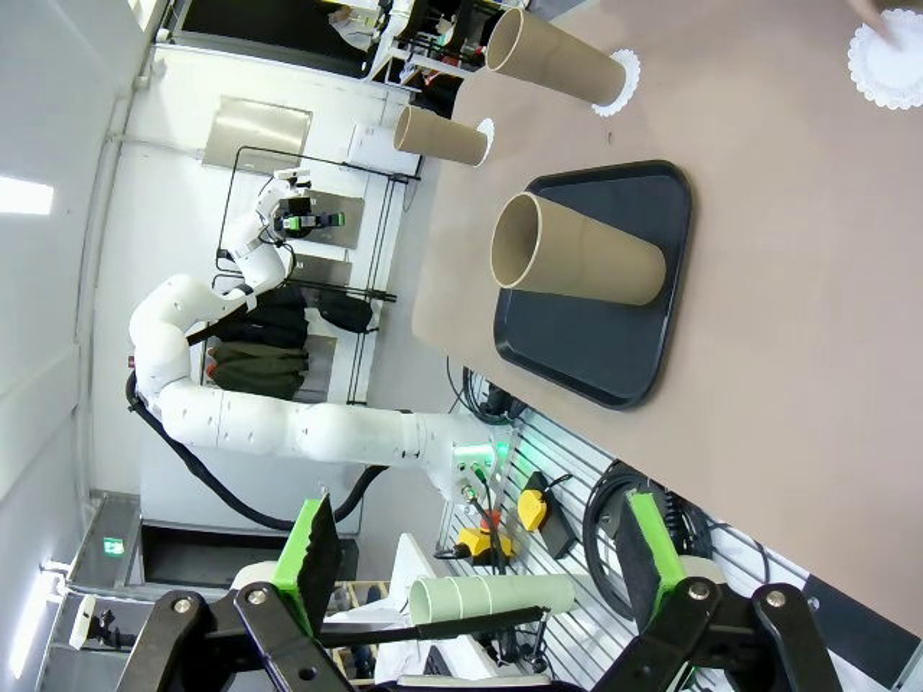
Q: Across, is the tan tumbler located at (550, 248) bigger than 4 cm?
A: yes
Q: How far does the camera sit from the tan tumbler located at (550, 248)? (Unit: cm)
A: I'd estimate 41.4 cm.
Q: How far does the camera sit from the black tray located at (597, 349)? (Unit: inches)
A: 22.5 in, roughly.
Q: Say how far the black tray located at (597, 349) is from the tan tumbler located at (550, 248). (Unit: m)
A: ~0.194 m
